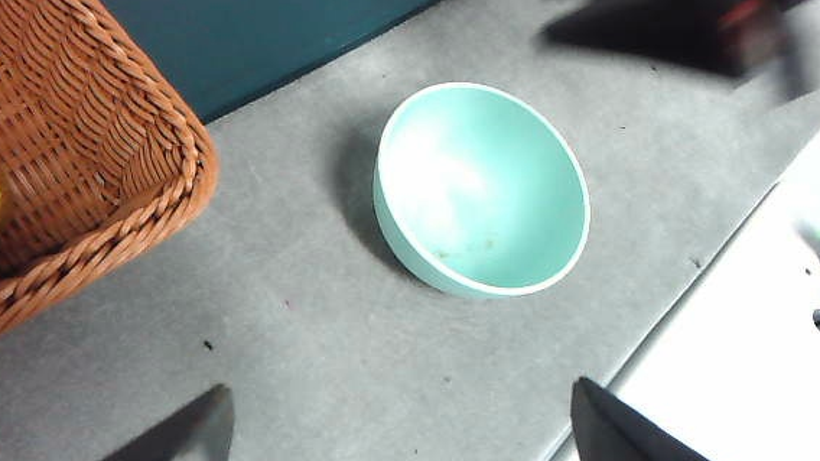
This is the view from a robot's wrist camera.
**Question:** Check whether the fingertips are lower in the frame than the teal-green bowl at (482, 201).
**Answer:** Yes

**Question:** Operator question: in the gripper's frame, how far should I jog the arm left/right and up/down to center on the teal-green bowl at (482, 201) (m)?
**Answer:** Right 0.046 m, down 0.045 m

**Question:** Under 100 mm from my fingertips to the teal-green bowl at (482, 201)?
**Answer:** No

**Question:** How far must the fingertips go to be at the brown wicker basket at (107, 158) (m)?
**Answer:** roughly 0.236 m

